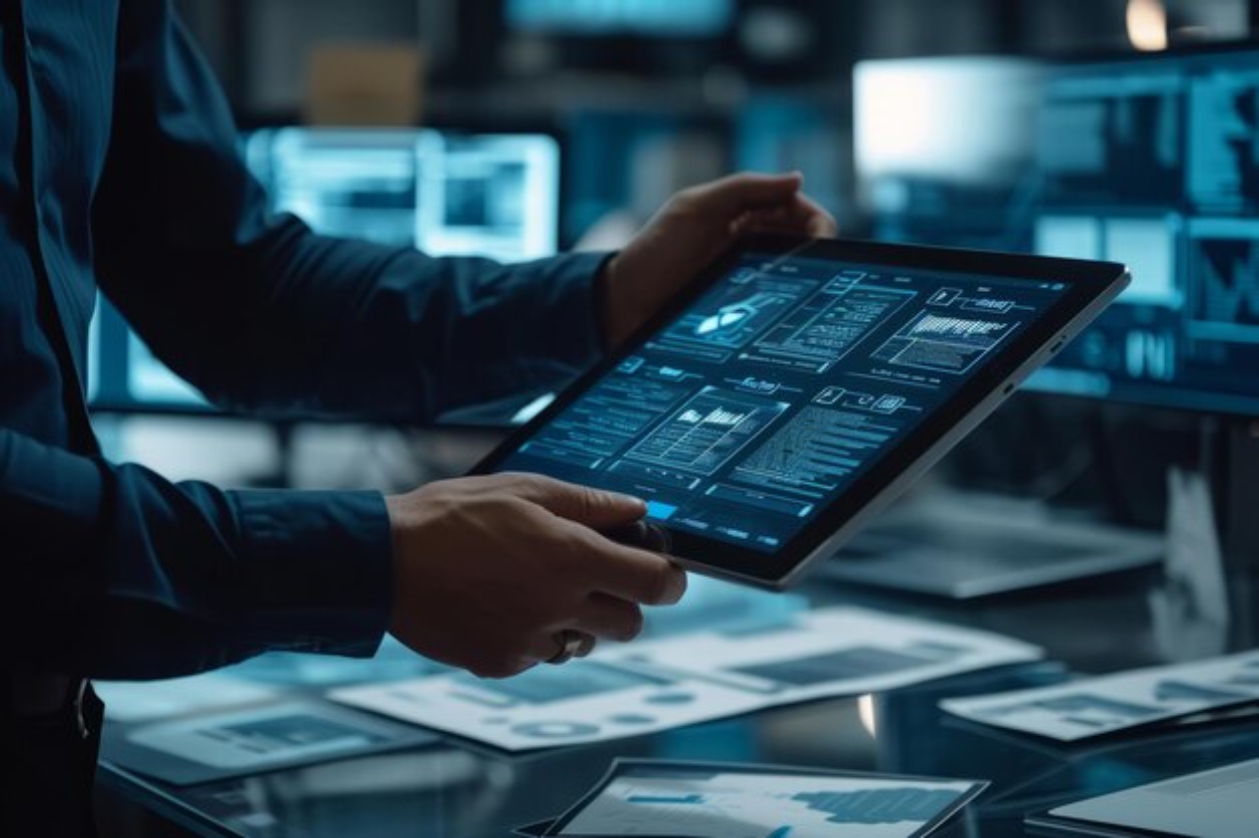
The distance between the lens and the blurred monitor at x=371, y=210 is 7.8 ft.
To fit around the shirt cuff at x=316, y=569, the fingers should spread 0.2 ft.
In this photo, of the tablet at x=805, y=392 and the white paper at x=690, y=680, the more distant one is the white paper.
